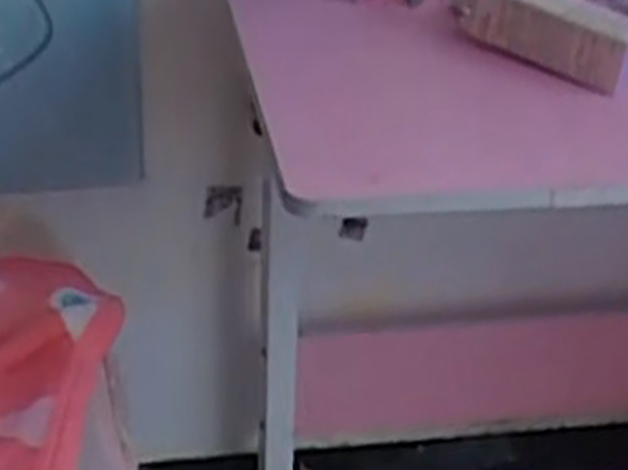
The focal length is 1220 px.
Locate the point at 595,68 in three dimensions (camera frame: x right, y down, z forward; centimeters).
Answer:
(18.8, -11.1, 81.7)

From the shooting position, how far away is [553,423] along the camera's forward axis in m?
1.39

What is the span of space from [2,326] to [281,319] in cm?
34.2

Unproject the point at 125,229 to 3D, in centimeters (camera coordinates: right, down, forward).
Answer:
(-17.2, -0.5, 111.6)

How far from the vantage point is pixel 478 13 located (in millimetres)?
891

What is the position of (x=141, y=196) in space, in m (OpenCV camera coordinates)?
(-0.155, -0.034, 1.099)

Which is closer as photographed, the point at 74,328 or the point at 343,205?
the point at 343,205

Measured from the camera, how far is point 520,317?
1251 millimetres

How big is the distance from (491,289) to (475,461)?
0.899 feet

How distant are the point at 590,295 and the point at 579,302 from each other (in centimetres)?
1.4

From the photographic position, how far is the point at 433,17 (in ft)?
2.99

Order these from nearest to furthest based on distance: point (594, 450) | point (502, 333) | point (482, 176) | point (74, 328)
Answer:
1. point (482, 176)
2. point (74, 328)
3. point (502, 333)
4. point (594, 450)

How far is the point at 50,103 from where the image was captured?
973 millimetres

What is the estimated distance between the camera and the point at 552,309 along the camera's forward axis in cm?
125.9

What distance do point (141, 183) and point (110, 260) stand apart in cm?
8.1

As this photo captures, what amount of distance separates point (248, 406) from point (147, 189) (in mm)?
298

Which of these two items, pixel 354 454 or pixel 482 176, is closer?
pixel 482 176

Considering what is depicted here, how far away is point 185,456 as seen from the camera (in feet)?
4.22

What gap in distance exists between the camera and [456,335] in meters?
1.24

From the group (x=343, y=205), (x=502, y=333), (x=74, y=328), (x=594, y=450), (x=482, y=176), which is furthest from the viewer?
(x=594, y=450)

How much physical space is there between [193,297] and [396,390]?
0.24 meters

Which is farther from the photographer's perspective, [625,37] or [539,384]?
[539,384]

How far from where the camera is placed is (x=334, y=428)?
1.30 meters
